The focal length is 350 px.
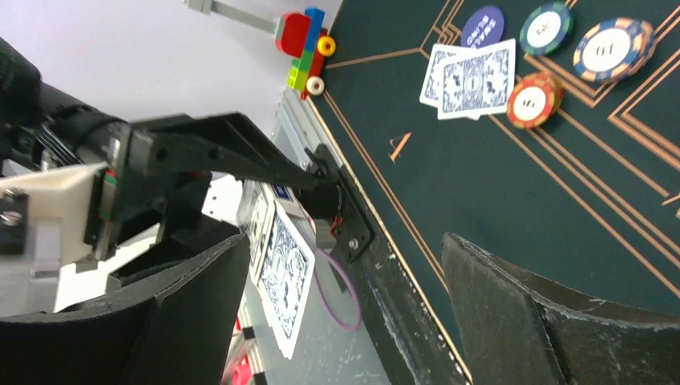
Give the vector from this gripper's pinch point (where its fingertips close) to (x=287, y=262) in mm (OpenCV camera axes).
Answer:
(-31, 10, 45)

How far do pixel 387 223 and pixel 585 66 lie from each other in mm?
268

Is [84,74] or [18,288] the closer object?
[18,288]

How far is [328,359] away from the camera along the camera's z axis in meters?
0.551

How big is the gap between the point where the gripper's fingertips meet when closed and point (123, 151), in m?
0.124

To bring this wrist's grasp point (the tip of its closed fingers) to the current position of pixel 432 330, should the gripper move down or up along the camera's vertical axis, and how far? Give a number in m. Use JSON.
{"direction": "down", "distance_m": 0.122}

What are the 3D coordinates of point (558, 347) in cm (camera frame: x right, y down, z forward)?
(4.1, 2.9, 6.6)

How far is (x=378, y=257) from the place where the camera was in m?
0.464

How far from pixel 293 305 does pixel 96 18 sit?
21.59 inches

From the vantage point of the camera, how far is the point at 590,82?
26.4 cm

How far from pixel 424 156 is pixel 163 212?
27.9 centimetres

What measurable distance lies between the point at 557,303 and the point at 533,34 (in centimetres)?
29.1

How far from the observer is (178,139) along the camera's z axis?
0.184 m

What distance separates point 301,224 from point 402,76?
0.310 m

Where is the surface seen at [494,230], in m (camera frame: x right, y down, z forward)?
(0.140, 0.031, 0.328)

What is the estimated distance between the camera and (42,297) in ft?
0.482

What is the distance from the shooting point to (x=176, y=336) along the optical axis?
0.085 metres

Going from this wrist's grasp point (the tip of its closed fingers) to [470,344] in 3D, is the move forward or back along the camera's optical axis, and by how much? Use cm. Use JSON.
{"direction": "back", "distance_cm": 3.5}

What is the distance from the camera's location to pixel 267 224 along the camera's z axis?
0.736 feet

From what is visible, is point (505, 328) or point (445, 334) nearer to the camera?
point (505, 328)

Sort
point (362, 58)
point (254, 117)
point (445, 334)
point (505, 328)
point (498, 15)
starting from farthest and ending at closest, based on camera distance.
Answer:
point (254, 117), point (362, 58), point (445, 334), point (498, 15), point (505, 328)

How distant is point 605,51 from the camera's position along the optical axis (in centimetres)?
23.8

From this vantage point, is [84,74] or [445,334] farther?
[84,74]

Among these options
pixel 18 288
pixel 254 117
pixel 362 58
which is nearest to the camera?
pixel 18 288

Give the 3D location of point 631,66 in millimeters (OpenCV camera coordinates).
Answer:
(191, -87, 230)

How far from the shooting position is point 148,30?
52.7 centimetres

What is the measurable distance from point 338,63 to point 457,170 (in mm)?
294
